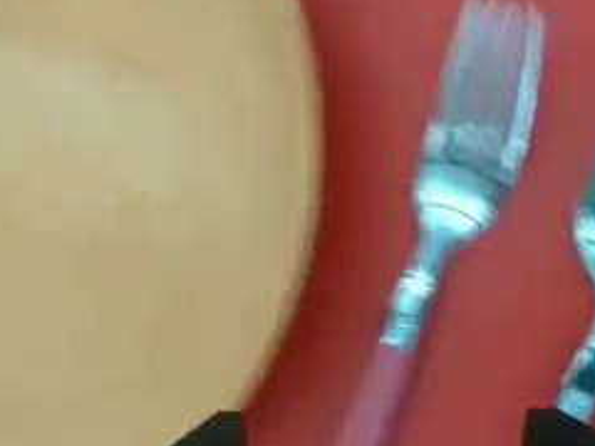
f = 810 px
Comparing the surface at (40,117) and the surface at (506,395), the more distant object is the surface at (40,117).
Between the surface at (216,400) and the surface at (142,6), the greater distance from the camera belongs to the surface at (142,6).
The segment joining the surface at (40,117) and the surface at (50,226) has a length of 0.038 meters.
The real-world distance between the surface at (506,395) and the surface at (142,6) is approximately 0.164 meters.
The 3D distance between the surface at (514,60) and the surface at (95,226) comes to 0.143 meters.
The camera is separated from the surface at (514,60) by 0.215 meters.
